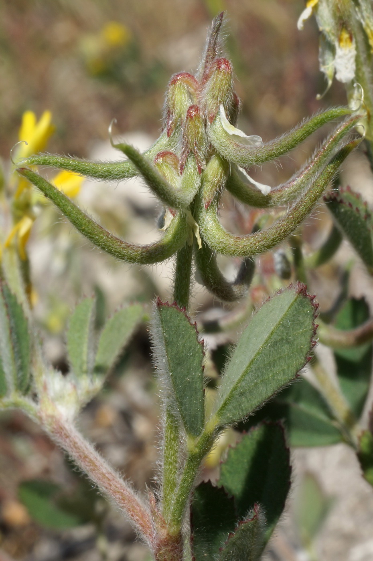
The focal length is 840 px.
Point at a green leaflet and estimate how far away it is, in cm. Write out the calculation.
Location: (266, 354)
Edge pixels: (221, 424), (306, 292)
Size in pixels = sqrt((306 - 221)**2 + (424 - 292)**2) = 157 px
Actual size ~ 1.1 cm
Depth = focal length * actual size / size in pixels = 840 * 1.1 / 157 = 5.9 cm
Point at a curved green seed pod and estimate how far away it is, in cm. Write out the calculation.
Location: (106, 237)
Edge pixels: (18, 172), (172, 253)
Size in pixels = sqrt((172 - 18)**2 + (253 - 172)**2) = 174 px
Actual size ~ 1.1 cm
Depth = focal length * actual size / size in pixels = 840 * 1.1 / 174 = 5.3 cm
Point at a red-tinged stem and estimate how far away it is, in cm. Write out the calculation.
Location: (102, 475)
Edge pixels: (50, 417), (154, 541)
Size in pixels = sqrt((154 - 50)**2 + (541 - 417)**2) = 162 px
Actual size ~ 1.3 cm
Depth = focal length * actual size / size in pixels = 840 * 1.3 / 162 = 6.7 cm
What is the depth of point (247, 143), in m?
0.058
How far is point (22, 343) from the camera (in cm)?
7.7
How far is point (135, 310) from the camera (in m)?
0.084
